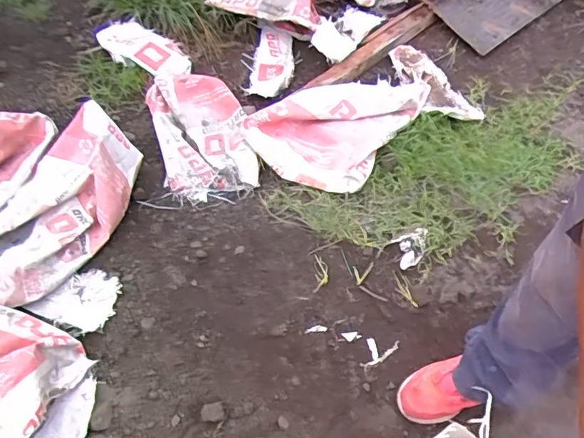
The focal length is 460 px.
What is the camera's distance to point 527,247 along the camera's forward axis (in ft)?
3.552

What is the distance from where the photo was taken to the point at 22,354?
2.755 feet

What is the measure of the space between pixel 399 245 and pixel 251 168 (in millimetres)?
423

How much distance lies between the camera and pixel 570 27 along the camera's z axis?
4.716 ft

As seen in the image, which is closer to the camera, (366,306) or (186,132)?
(366,306)

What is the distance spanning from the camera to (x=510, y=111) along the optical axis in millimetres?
1304

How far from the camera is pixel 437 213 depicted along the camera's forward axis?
1158 millimetres

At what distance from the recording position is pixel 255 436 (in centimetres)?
88.0

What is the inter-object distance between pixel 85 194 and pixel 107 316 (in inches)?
11.77

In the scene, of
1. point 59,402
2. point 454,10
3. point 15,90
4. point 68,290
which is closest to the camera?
point 59,402

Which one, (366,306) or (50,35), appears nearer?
(366,306)

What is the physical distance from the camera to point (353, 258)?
1083 mm

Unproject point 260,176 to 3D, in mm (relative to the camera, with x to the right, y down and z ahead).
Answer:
(-82, -110, 1197)

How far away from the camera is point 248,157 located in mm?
1202

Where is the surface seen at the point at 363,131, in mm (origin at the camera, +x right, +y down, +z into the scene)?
(193, -237, 1242)

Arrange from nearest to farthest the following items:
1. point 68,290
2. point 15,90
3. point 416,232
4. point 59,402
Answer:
point 59,402 → point 68,290 → point 416,232 → point 15,90

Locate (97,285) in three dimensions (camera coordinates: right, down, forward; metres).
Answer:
(-0.427, 0.146, 1.012)

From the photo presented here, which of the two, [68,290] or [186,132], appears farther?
[186,132]

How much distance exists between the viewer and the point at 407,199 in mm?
1181

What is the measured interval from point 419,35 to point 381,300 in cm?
88.3

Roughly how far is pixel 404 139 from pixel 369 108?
0.440ft

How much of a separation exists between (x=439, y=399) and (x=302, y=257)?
1.366ft

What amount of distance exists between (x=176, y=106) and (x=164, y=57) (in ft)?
0.724
